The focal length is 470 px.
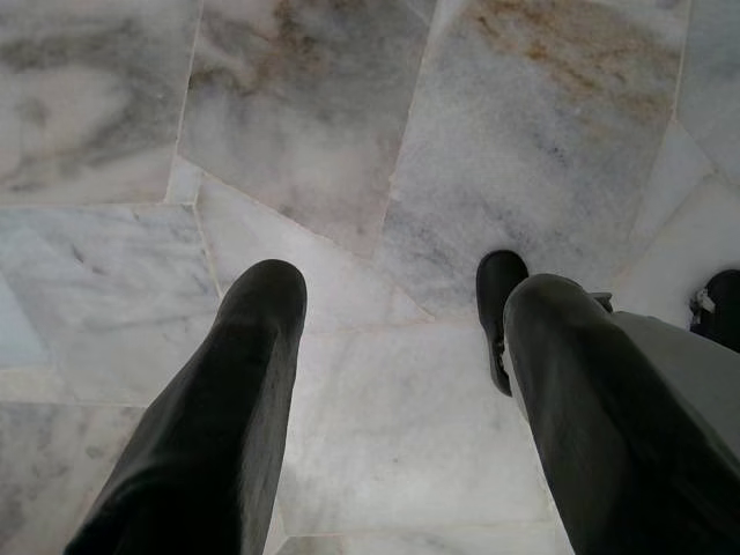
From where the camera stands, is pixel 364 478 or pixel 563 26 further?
pixel 364 478

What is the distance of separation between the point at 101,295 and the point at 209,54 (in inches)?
15.49

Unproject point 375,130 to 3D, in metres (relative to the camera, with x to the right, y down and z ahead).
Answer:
(0.005, -0.196, 0.621)

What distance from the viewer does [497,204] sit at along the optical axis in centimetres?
61.4

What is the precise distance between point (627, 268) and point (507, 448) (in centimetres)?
29.6

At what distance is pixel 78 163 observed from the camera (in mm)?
691

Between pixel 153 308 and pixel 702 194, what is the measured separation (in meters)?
0.772

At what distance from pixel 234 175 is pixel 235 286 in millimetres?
604

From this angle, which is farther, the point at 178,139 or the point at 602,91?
the point at 178,139

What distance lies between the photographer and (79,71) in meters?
0.668

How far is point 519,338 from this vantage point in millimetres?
100

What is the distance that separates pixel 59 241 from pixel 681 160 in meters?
0.882

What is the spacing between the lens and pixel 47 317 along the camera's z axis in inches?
29.08

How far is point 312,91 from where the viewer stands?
625 millimetres

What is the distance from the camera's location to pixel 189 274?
68.9cm

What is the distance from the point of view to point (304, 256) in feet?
2.160

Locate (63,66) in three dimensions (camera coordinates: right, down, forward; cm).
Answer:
(-44.4, -30.5, 67.1)

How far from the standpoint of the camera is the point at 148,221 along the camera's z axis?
68.6 centimetres

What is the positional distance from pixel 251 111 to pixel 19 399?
2.008 feet

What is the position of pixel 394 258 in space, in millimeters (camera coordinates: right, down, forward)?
(32, -26, 641)
